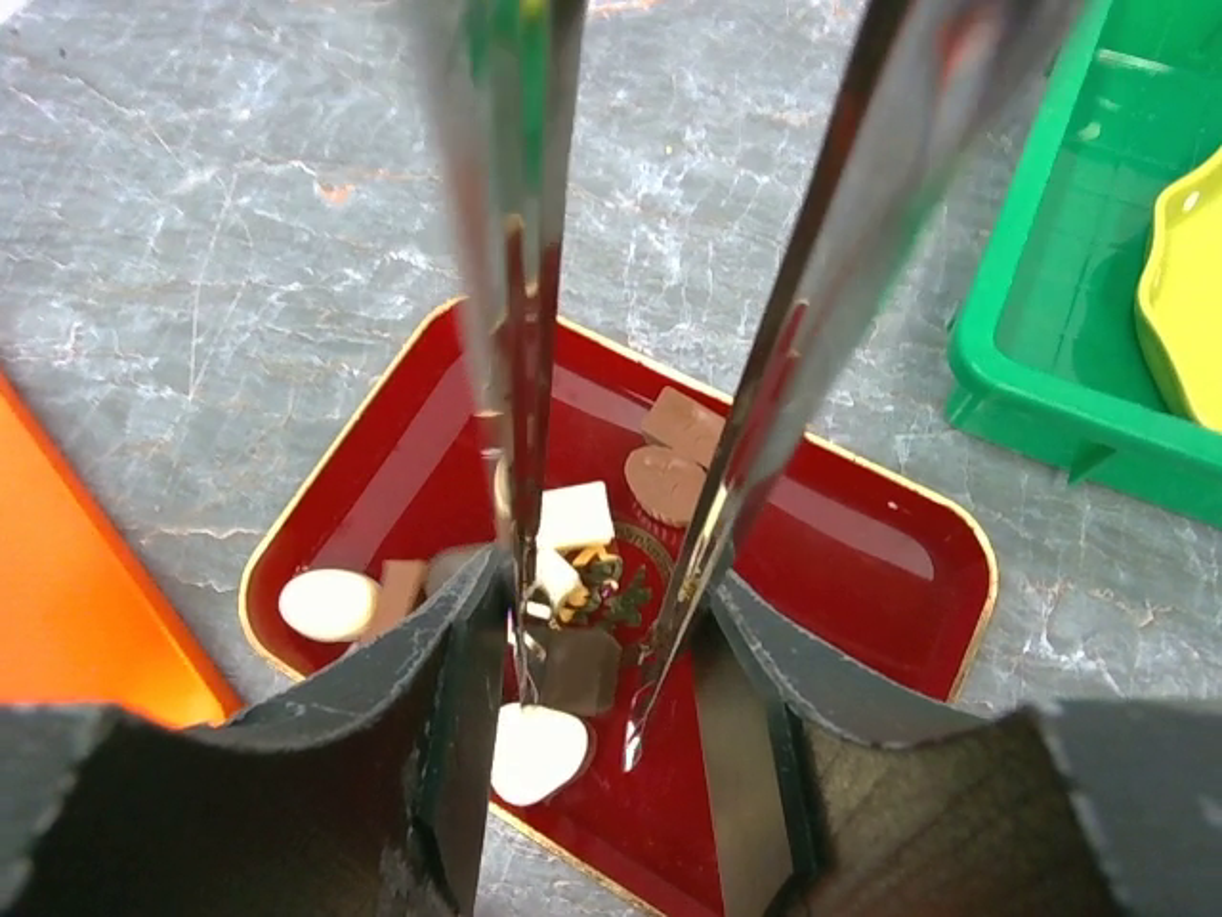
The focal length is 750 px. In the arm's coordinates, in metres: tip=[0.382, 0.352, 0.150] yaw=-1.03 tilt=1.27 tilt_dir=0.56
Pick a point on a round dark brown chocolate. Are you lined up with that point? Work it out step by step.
Round dark brown chocolate: at (663, 478)
Where the gripper would land if lowered straight down: (626, 660)
Gap right in the image ~ 0.016 m
Gap up in the image ~ 0.064 m
Image right, in the arm's axes = (cos(yaw), sin(yaw)) = (cos(-1.03), sin(-1.03)) = (0.515, -0.857)
Image up, in the arm's axes = (-sin(yaw), cos(yaw)) = (0.857, 0.515)
Move = gap right * image right + gap up * image up = 0.016 * (0.515, -0.857) + 0.064 * (0.857, 0.515) = (0.063, 0.019) m
Target = tip + move = (0.382, 0.352) + (0.063, 0.019) = (0.445, 0.371) m
Length of the move = sqrt(0.063**2 + 0.019**2) = 0.066 m
Lined up (within 0.02 m)? 0.066 >= 0.02, so no
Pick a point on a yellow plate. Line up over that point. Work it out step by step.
Yellow plate: at (1180, 277)
Where the gripper would land if lowered straight down: (626, 660)
Gap right in the image ~ 0.227 m
Gap up in the image ~ 0.143 m
Image right, in the arm's axes = (cos(yaw), sin(yaw)) = (cos(-1.03), sin(-1.03)) = (0.515, -0.857)
Image up, in the arm's axes = (-sin(yaw), cos(yaw)) = (0.857, 0.515)
Move = gap right * image right + gap up * image up = 0.227 * (0.515, -0.857) + 0.143 * (0.857, 0.515) = (0.239, -0.121) m
Target = tip + move = (0.382, 0.352) + (0.239, -0.121) = (0.621, 0.231) m
Length of the move = sqrt(0.239**2 + (-0.121)**2) = 0.268 m
Lined up before moving (within 0.02 m)? 0.268 >= 0.02, so no
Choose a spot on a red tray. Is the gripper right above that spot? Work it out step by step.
Red tray: at (863, 554)
Where the gripper would land if lowered straight down: (626, 660)
Gap right in the image ~ 0.089 m
Gap up in the image ~ 0.038 m
Image right, in the arm's axes = (cos(yaw), sin(yaw)) = (cos(-1.03), sin(-1.03)) = (0.515, -0.857)
Image up, in the arm's axes = (-sin(yaw), cos(yaw)) = (0.857, 0.515)
Move = gap right * image right + gap up * image up = 0.089 * (0.515, -0.857) + 0.038 * (0.857, 0.515) = (0.078, -0.057) m
Target = tip + move = (0.382, 0.352) + (0.078, -0.057) = (0.460, 0.295) m
Length of the move = sqrt(0.078**2 + (-0.057)**2) = 0.097 m
Lined up (within 0.02 m)? 0.097 >= 0.02, so no
